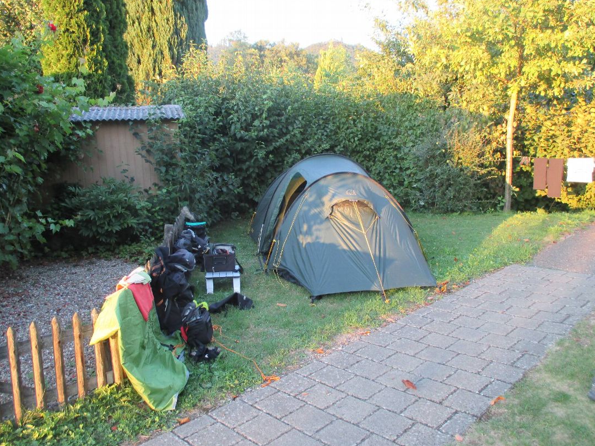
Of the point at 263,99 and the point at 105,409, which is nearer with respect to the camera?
the point at 105,409

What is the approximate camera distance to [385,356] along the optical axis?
4.47 m

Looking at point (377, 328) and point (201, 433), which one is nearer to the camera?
point (201, 433)

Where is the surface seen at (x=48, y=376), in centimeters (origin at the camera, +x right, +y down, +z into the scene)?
(-222, 137, 411)

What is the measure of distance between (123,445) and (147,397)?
40 centimetres

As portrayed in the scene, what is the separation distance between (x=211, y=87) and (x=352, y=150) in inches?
165

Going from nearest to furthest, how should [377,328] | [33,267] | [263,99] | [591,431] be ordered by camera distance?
1. [591,431]
2. [377,328]
3. [33,267]
4. [263,99]

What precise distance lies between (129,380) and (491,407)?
2.83 meters

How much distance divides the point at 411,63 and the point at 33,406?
1464 centimetres

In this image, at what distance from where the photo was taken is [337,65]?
27048mm

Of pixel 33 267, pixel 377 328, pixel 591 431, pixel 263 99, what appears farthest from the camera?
pixel 263 99

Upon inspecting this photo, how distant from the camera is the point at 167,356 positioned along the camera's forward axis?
381 cm

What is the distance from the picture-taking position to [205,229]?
773cm

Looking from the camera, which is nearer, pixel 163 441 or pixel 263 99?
pixel 163 441

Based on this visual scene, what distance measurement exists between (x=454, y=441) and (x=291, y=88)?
33.8ft

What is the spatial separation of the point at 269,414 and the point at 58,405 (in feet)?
5.18

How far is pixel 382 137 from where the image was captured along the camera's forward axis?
41.7 feet

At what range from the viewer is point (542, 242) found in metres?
8.42

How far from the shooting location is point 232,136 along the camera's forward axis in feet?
36.2

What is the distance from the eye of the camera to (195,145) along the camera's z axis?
9.25m

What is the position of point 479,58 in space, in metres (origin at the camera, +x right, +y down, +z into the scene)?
(3.69, -3.34, 9.38)

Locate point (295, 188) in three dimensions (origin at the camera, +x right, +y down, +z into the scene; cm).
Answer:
(-3, -61, 802)

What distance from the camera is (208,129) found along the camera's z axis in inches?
414
